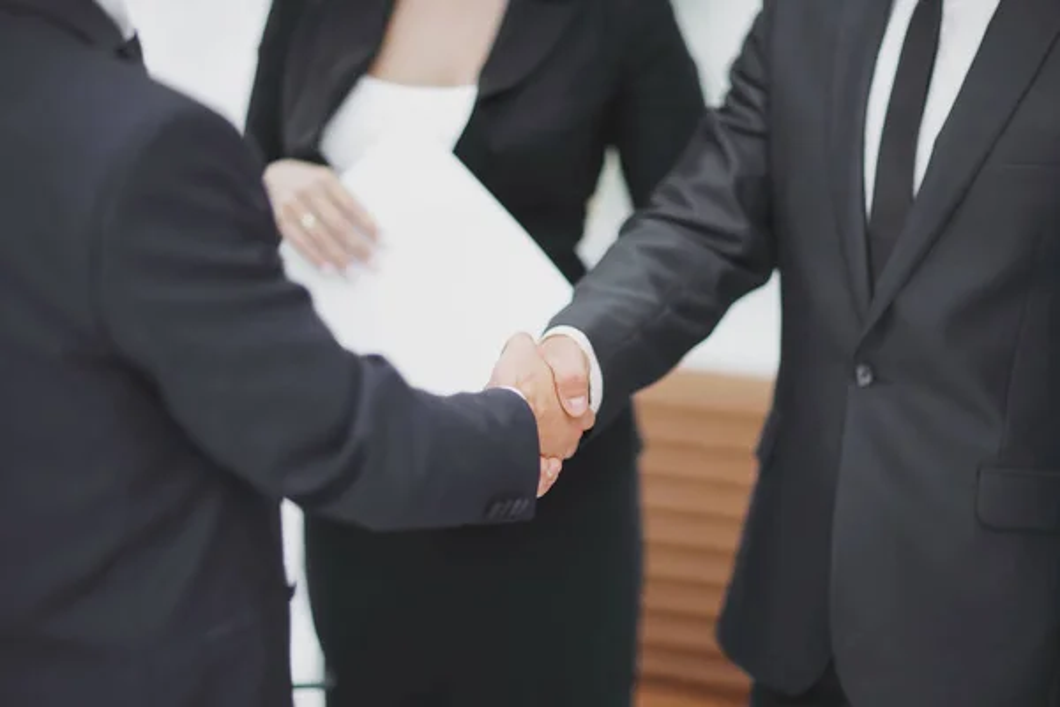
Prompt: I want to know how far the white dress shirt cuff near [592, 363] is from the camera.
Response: approximately 2.11 m

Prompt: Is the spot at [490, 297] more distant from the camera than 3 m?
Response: no

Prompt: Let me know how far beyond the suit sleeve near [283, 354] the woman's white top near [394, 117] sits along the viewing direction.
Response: approximately 0.57 m

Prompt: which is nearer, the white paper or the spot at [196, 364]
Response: the spot at [196, 364]

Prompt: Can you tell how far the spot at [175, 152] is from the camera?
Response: approximately 1.57 m

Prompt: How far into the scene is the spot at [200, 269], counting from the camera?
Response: approximately 1.62 m

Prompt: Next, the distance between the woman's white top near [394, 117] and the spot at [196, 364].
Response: approximately 0.68 m

